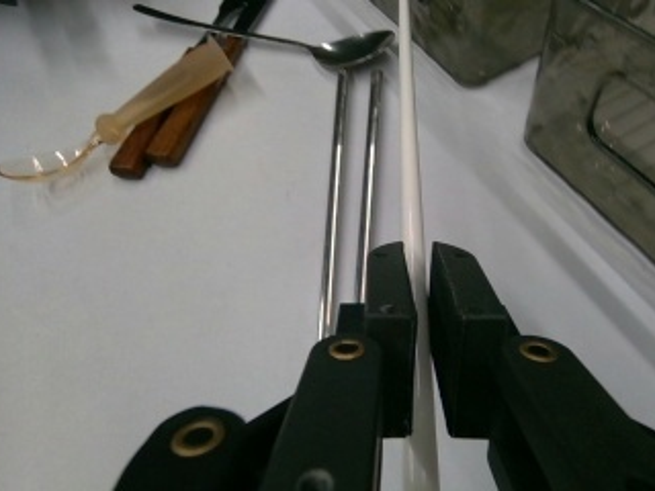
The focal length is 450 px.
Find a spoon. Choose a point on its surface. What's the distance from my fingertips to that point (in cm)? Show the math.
Where the fingertips would meet: pixel (407, 271), depth ≈ 11.2 cm
Spoon: pixel (201, 66), depth ≈ 23.7 cm
Forward = object depth − fingertip depth = 23.7 − 11.2 = 12.5 cm
Right of the fingertips ≈ -10.0 cm
Down from the fingertips ≈ -10.2 cm
Total distance = √(forward² + right² + down²) = √(12.5² + (-10.0)² + (-10.2)²) = 19.0 cm
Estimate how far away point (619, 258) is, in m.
0.18
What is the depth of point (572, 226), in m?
0.19
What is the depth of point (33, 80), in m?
0.29
